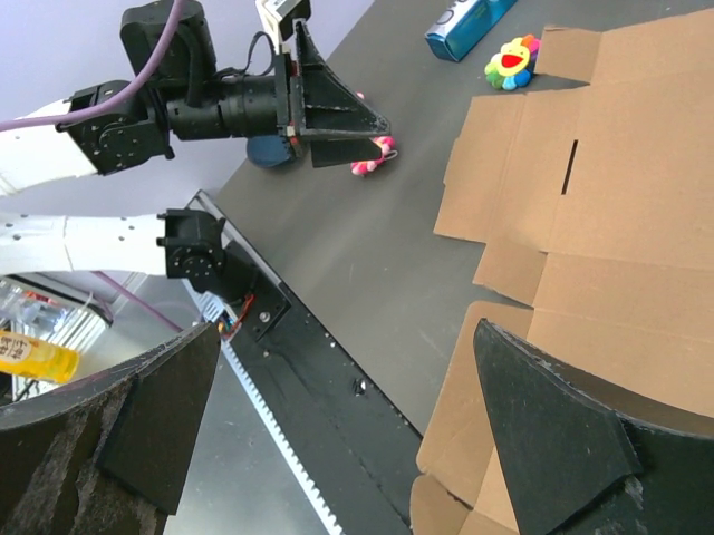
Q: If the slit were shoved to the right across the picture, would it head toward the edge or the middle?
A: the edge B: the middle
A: A
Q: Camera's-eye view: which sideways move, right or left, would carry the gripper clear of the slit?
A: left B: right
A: A
